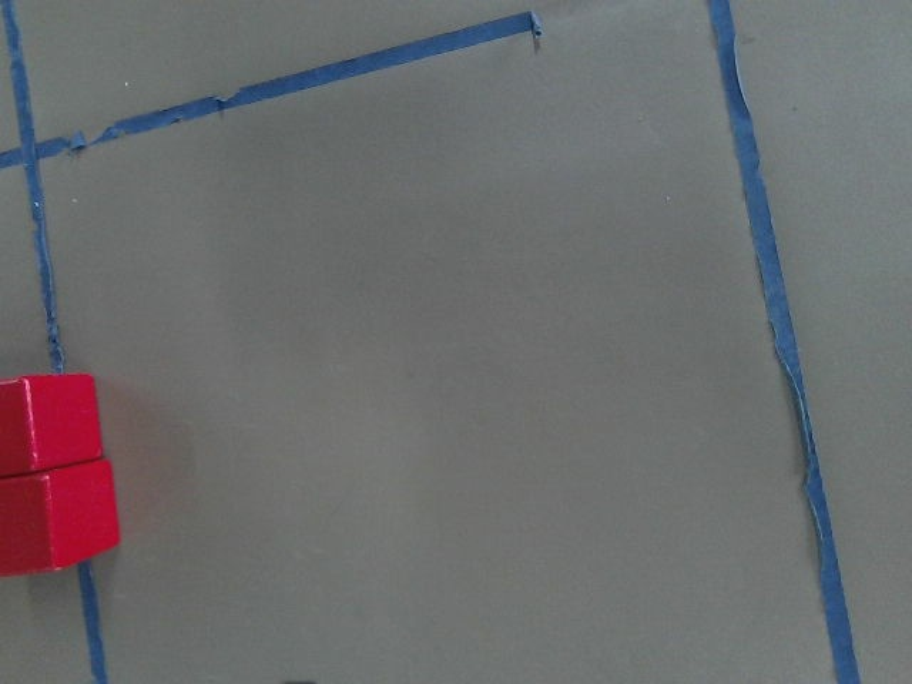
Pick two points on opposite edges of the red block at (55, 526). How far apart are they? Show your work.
Physical span ≈ 4.9 cm
Edge pixels: (49, 471), (61, 567)
Span in pixels = √((61 - 49)² + (567 - 471)²) = 97 px
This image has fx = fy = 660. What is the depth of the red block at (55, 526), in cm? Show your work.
Depth = focal length · physical span / span in pixels = 660 · 4.9 / 97 = 33.3 cm
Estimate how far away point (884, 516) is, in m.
0.309
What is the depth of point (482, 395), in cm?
34.5
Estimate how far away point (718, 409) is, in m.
0.324
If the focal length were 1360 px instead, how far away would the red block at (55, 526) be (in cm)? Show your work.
Depth = focal length · physical span / span in pixels = 1360 · 4.9 / 97 = 68.7 cm
